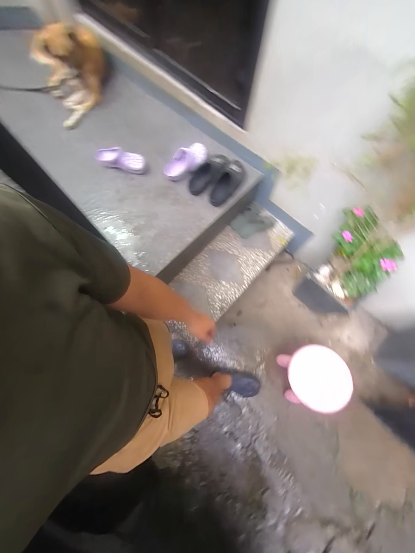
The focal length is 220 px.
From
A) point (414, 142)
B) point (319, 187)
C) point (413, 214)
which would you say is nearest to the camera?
point (414, 142)

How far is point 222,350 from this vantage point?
1365 millimetres

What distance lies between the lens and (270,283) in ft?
4.750

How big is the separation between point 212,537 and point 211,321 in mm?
1206

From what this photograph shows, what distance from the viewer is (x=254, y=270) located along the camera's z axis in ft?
4.116

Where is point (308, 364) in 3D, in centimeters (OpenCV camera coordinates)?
(49.9, 43.5, 106.5)

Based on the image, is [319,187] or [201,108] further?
[201,108]

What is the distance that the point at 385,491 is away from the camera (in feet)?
3.340

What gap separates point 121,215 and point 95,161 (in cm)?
37.3

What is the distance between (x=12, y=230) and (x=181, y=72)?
1385mm

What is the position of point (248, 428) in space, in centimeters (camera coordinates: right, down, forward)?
(22.4, 83.3, 118.6)

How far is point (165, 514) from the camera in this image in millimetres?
956

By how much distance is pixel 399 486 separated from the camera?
3.295ft

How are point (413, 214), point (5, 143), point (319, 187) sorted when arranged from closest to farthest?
1. point (5, 143)
2. point (413, 214)
3. point (319, 187)

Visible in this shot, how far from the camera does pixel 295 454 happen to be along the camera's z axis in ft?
3.815

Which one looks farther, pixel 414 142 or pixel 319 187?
pixel 319 187

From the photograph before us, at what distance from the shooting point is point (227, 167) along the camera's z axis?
3.586 feet

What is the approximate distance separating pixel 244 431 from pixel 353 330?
0.864 m

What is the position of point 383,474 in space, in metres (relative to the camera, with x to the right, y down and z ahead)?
(0.834, 0.937, 1.025)

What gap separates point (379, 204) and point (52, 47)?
1.759 metres

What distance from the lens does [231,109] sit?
104.1cm

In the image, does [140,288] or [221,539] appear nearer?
[140,288]

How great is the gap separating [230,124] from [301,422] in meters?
1.632
